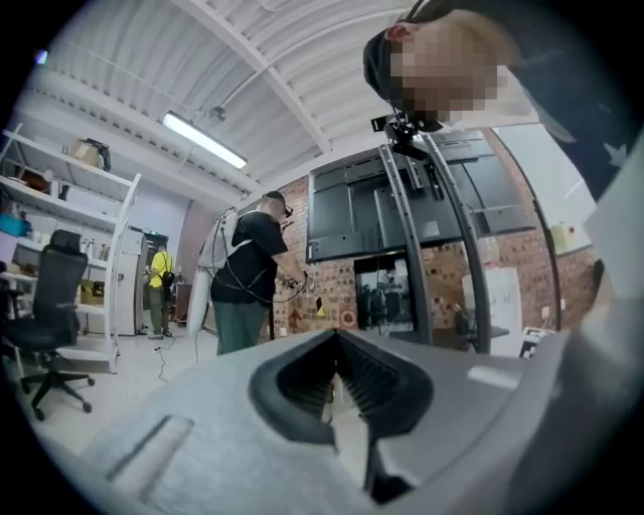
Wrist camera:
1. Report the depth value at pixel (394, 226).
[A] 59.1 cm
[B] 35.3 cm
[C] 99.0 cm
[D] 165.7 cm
[A]
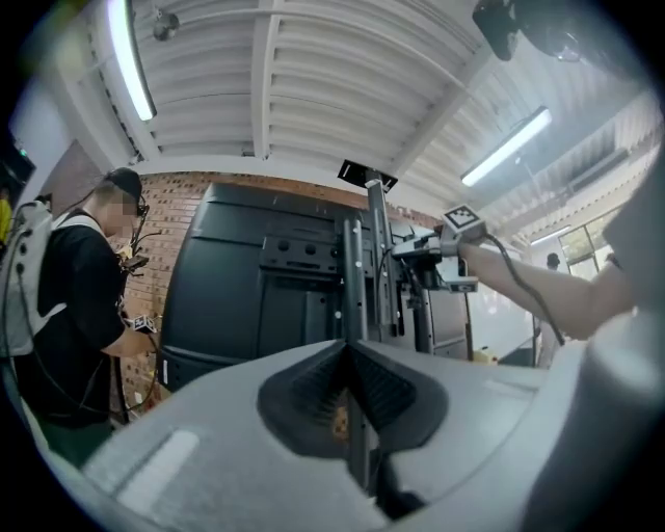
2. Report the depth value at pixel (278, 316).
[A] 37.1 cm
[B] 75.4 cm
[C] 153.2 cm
[A]
